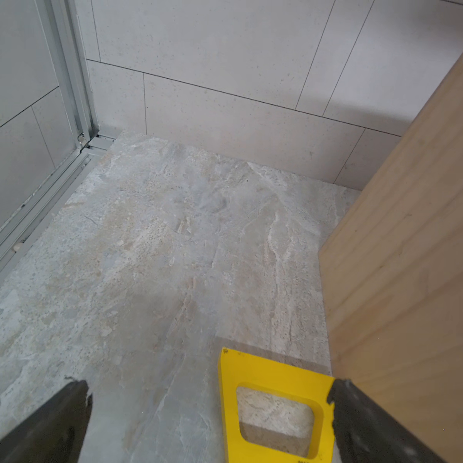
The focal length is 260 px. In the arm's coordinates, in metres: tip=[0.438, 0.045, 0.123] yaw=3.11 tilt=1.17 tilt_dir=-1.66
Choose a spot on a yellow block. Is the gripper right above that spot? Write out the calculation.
Yellow block: at (245, 370)
Spot straight below the gripper: (189, 432)
Offset right in the image ≈ 0.041 m
Offset up in the image ≈ 0.036 m
Image right, in the arm's axes = (cos(yaw), sin(yaw)) = (cos(3.11), sin(3.11)) = (-1.000, 0.032)
Image up, in the arm's axes = (-sin(yaw), cos(yaw)) = (-0.032, -1.000)
Move = offset right * image right + offset up * image up = 0.041 * (-1.000, 0.032) + 0.036 * (-0.032, -1.000) = (-0.042, -0.035) m
Goal = tip + move = (0.438, 0.045) + (-0.042, -0.035) = (0.396, 0.010) m
Length of the move = sqrt((-0.042)^2 + (-0.035)^2) = 0.055 m
Lined up (within 0.02 m)? 0.055 >= 0.02, so no
